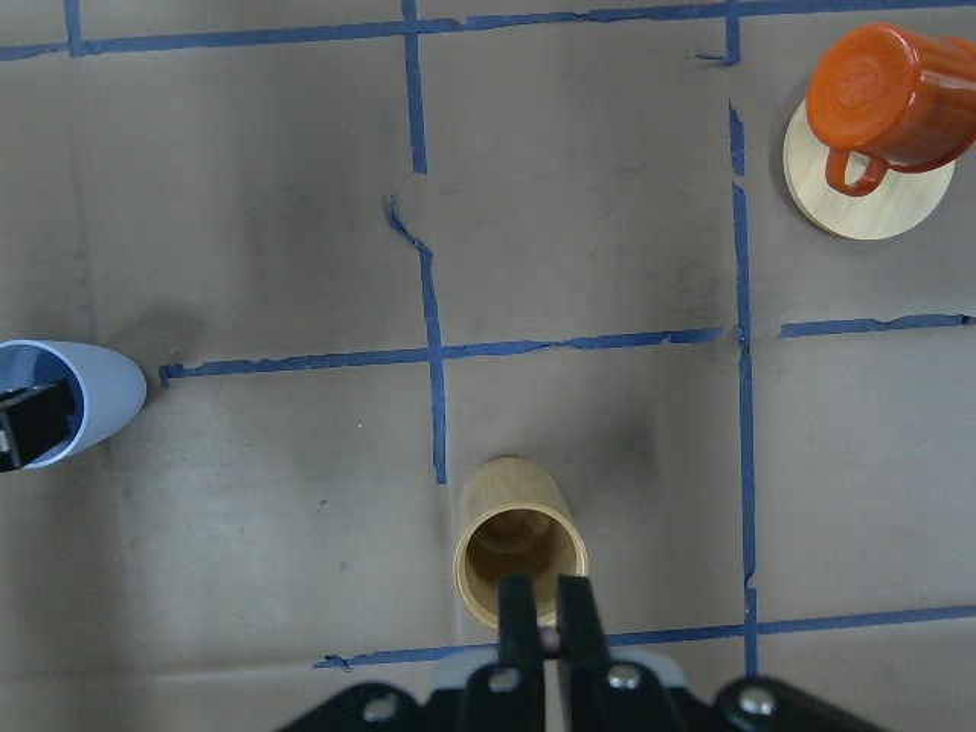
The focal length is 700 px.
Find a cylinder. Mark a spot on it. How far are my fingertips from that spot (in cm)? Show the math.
Where the fingertips would meet: pixel (544, 626), depth ≈ 16.0 cm
Cylinder: pixel (516, 529), depth ≈ 54.1 cm
Forward = object depth - fingertip depth = 54.1 - 16.0 = 38.1 cm
Right of the fingertips ≈ 0.4 cm
Down from the fingertips ≈ 7.0 cm
Straight-line distance = √(forward² + right² + down²) = √(38.1² + 0.4² + 7.0²) = 38.7 cm
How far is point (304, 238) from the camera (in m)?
0.523
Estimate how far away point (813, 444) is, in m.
0.549
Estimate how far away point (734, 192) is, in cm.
52.8
